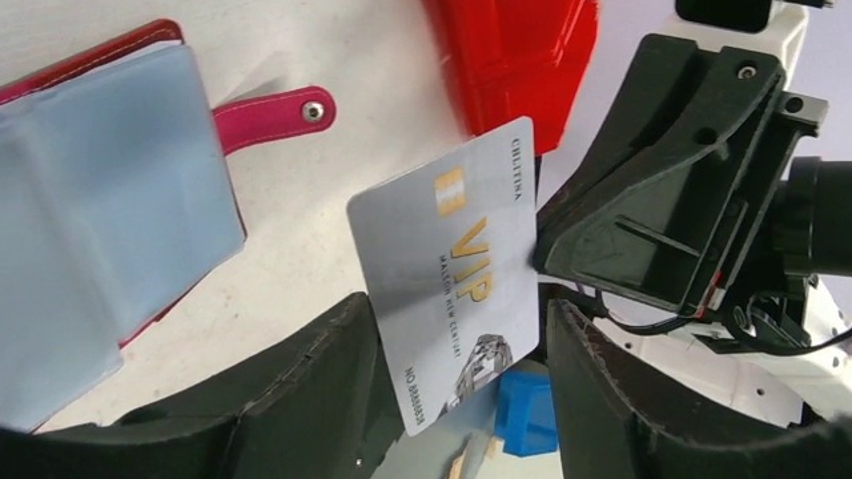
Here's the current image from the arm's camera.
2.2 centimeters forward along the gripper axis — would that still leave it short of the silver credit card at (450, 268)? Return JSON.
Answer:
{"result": false}
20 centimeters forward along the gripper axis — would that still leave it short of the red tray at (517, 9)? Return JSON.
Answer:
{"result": true}
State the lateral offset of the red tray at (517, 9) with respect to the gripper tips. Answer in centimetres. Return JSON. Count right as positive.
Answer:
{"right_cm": 3.1}
